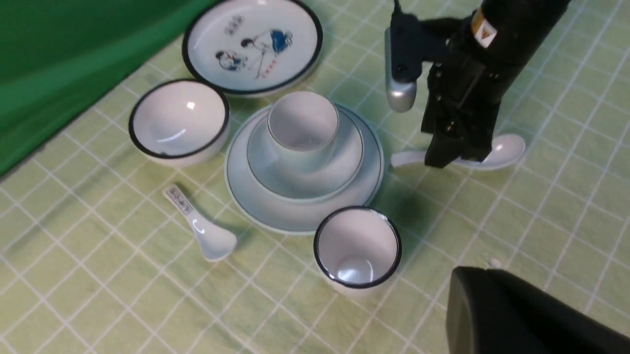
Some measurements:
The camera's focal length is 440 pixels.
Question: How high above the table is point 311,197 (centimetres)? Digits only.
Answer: 2.4

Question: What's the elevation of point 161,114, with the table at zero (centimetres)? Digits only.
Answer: 3.5

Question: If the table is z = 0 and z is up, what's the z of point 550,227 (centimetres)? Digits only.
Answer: 0.0

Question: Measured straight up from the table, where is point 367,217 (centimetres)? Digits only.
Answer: 6.9

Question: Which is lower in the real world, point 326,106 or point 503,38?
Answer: point 326,106

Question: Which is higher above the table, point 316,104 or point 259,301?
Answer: point 316,104

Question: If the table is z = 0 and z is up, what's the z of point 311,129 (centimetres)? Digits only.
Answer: 6.8

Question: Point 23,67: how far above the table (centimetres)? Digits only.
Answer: 8.1

